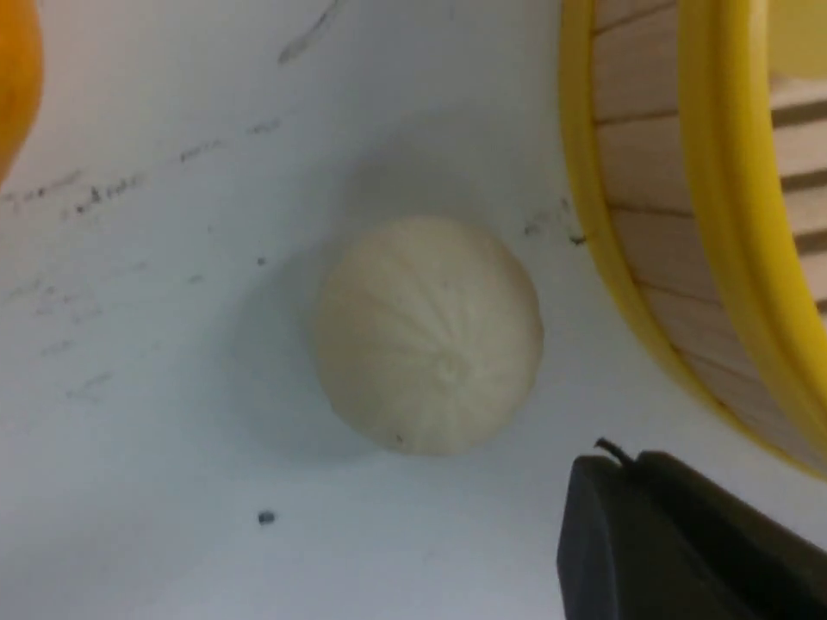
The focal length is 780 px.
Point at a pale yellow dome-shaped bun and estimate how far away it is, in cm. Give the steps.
Position in the image: (426, 317)
Edge pixels: (393, 450), (461, 224)
Size in the image = sqrt((461 - 393)**2 + (450 - 224)**2) = 236 px
Real size ~ 5.2 cm
Distance = focal length * real size / size in the image = 780 * 5.2 / 236 = 17.2 cm
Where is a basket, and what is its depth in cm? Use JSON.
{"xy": [718, 151], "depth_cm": 13.2}
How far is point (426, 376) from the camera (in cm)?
15.9
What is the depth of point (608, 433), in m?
0.204
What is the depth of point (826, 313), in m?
0.176
